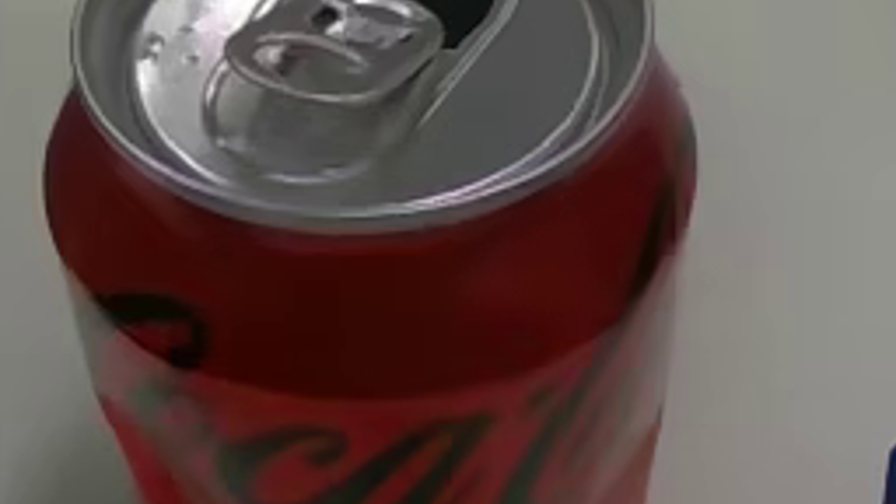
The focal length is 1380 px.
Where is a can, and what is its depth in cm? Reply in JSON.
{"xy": [369, 264], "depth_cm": 11.4}
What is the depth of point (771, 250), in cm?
27.2
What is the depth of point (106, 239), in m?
0.123
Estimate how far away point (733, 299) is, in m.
0.263
